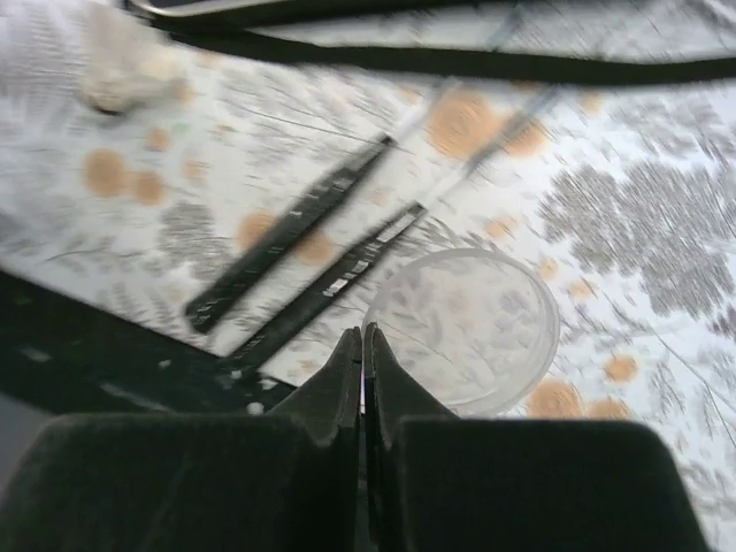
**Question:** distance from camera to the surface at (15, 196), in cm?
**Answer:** about 39.0 centimeters

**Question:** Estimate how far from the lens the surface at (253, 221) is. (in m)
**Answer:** about 0.358 meters

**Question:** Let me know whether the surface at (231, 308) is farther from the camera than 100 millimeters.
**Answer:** yes

